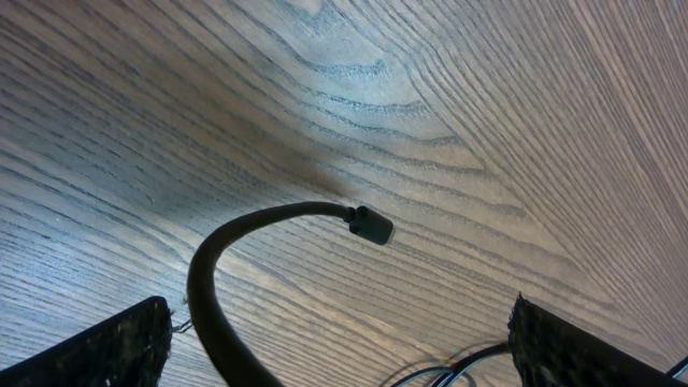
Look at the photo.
Q1. Would the hand remain short of the black plug at 371,226 following a 21 centimeters forward move along its axis?
A1. no

Q2. Relative to where the hand is now, is the black plug at 371,226 left or right?
A2. right

